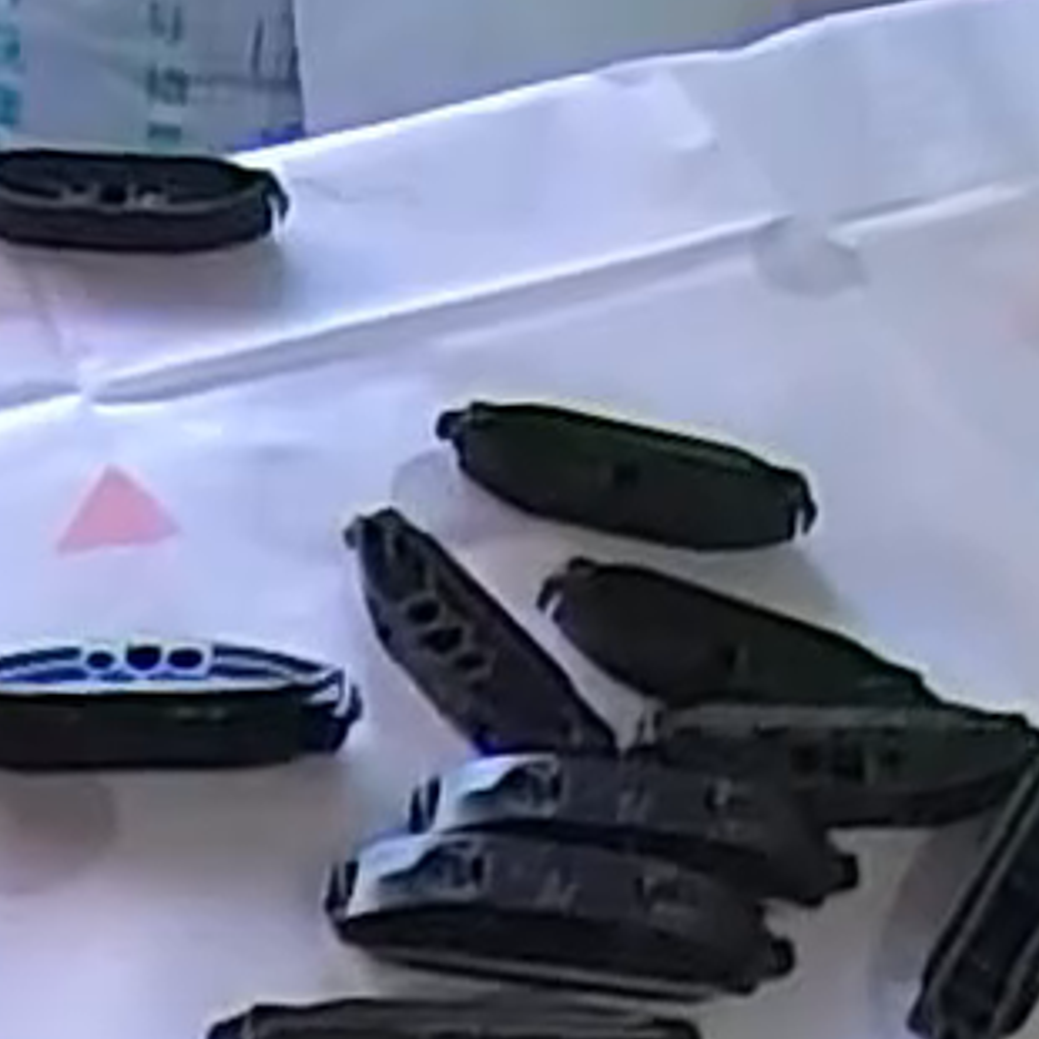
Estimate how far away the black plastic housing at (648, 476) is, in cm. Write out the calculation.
Edge pixels: (435, 431), (816, 516)
Actual size ≈ 8.6 cm
Apparent size = √((816 - 435)² + (516 - 431)²) = 390 px
Focal length ≈ 2350 px
Depth = focal length × actual size / apparent size = 2350 × 8.6 / 390 = 51.8 cm
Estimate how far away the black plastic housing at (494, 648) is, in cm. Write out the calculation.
Edge pixels: (360, 514), (587, 751)
Actual size ≈ 6.6 cm
Apparent size = √((587 - 360)² + (751 - 514)²) = 328 px
Depth = focal length × actual size / apparent size = 2350 × 6.6 / 328 = 47.3 cm
